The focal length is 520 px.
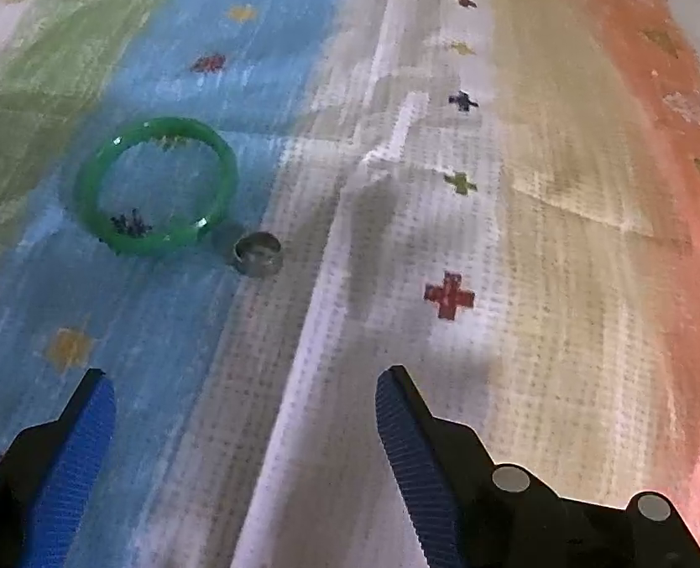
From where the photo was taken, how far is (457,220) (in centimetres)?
22.3

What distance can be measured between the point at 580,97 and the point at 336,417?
0.237 metres

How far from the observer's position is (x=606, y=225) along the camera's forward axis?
0.760ft

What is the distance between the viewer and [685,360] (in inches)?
8.05

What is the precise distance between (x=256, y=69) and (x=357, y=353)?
169 millimetres

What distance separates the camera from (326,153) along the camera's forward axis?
23.5 cm

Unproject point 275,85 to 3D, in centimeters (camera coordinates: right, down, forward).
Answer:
(-3.7, -10.5, 25.7)

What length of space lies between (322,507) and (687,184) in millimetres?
269

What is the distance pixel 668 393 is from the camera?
19.7 cm

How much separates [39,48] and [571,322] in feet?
1.132

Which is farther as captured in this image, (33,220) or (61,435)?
(33,220)

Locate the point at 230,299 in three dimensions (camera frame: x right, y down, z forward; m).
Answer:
(-0.047, 0.006, 0.199)

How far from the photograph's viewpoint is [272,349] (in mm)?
191

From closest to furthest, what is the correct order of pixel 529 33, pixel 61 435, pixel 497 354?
pixel 61 435 → pixel 497 354 → pixel 529 33

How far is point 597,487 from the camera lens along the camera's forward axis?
17.6 centimetres

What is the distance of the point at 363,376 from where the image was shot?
0.188m

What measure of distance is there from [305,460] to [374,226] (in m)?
0.100

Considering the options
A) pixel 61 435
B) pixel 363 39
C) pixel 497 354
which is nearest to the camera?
pixel 61 435

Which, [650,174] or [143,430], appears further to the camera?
[650,174]

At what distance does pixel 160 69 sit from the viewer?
10.27 inches

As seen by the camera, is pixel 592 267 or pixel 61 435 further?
pixel 592 267

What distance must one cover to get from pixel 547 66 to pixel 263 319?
0.237 meters

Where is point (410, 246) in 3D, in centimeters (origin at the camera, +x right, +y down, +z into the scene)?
(2.5, -1.5, 21.5)
